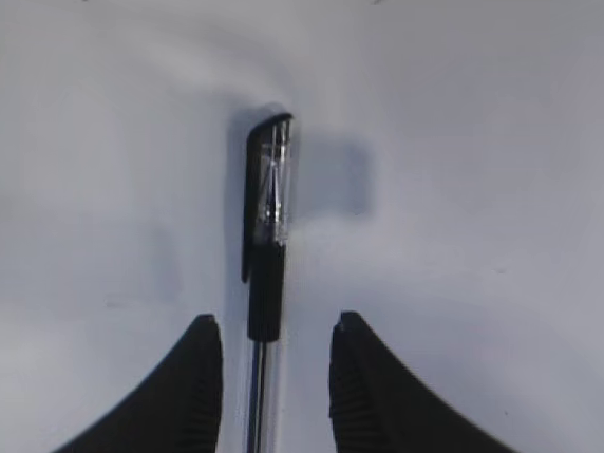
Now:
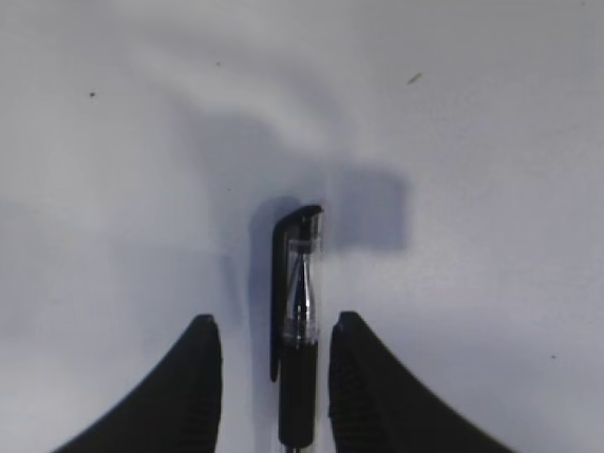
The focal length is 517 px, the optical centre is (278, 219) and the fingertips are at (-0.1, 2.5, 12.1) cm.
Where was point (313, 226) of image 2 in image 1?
[284, 132]
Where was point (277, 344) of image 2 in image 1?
[248, 247]
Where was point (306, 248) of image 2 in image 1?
[278, 152]
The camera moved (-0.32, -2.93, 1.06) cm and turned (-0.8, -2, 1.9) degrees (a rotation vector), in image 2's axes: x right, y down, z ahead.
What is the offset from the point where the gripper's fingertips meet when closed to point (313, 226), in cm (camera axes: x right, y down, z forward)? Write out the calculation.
In image 1: (284, 132)
Lens distortion: small
Corrected for the turn = (284, 132) rotated by (0.8, 2, -1.9) degrees = (299, 124)
Parallax in y = 124 - 226 = -102 px
Pixels from centre = 124 - 219 = -95 px
Depth = (focal length * move down - pixels from centre * move ahead) / parallax = (517 * (-2.93) - (-95) * 1.06) / (-102) = (-1514.81 - (-100.7)) / (-102) = -1414.11 / (-102) = 13.9 cm
Right of the camera = (x - centre x) * depth / focal length = (313 - 278) * 13.9 / 517 = 0.9 cm
Down from the camera = (y - centre y) * depth / focal length = (226 - 219) * 13.9 / 517 = 0.2 cm
Offset = (right, down, depth) - fingertips = (0.9, 0.2, 13.9) - (-0.1, 2.5, 12.1) = (1.0, -2.3, 1.8) cm
Between the fingers? no
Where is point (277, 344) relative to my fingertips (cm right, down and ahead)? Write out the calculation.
In image 1: (248, 247)
Lens distortion: small
Corrected for the turn = (248, 247) rotated by (0.8, 2, -1.9) degrees = (267, 240)
Parallax in y = 240 - 344 = -104 px
Pixels from centre = 240 - 219 = 21 px
Depth = (focal length * move down - pixels from centre * move ahead) / parallax = (517 * (-2.93) - 21 * 1.06) / (-104) = (-1514.81 - 22.26) / (-104) = -1537.07 / (-104) = 14.8 cm
Right of the camera = (x - centre x) * depth / focal length = (277 - 278) * 14.8 / 517 = 0.0 cm
Down from the camera = (y - centre y) * depth / focal length = (344 - 219) * 14.8 / 517 = 3.6 cm
Offset = (right, down, depth) - fingertips = (0.0, 3.6, 14.8) - (-0.1, 2.5, 12.1) = (0.1, 1.1, 2.7) cm
Between the fingers? no
